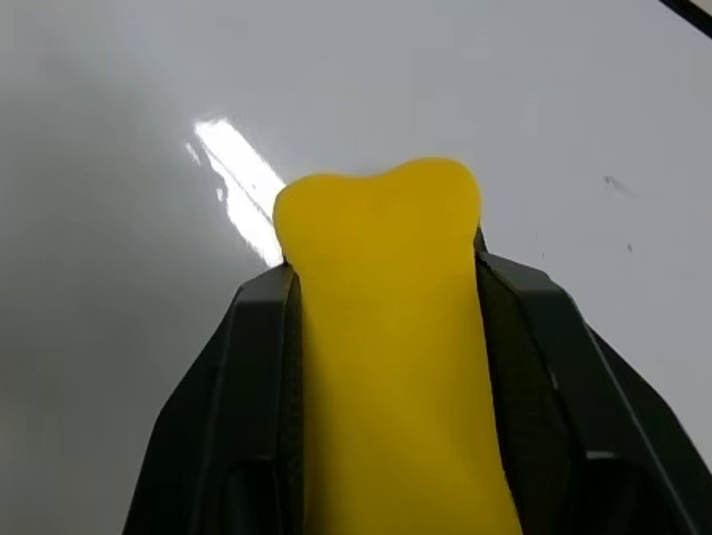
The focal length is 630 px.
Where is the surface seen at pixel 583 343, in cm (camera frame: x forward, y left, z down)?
(7.3, -2.5, 0.8)

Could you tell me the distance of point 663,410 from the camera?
69 millimetres

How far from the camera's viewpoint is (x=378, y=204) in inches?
3.91

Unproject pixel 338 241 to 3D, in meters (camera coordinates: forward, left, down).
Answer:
(0.096, 0.003, -0.004)

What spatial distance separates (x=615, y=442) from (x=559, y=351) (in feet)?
0.036

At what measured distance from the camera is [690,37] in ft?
0.485

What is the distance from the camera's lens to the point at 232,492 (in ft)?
0.205

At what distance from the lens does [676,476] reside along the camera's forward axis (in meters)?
0.064

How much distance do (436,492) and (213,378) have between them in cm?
3.2

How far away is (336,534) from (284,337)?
1.00 inches

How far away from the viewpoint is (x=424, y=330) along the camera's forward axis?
0.090m

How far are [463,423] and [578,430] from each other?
0.072 feet

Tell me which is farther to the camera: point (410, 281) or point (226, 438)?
point (410, 281)

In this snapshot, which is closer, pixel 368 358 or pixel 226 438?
pixel 226 438

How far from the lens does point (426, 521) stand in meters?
0.079

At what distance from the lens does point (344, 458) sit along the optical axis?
0.272 feet

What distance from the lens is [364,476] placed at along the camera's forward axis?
82 mm

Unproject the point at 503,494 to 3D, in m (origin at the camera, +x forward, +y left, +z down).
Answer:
(0.080, -0.018, 0.028)

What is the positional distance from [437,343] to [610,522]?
31mm

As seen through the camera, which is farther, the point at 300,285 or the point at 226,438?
the point at 300,285
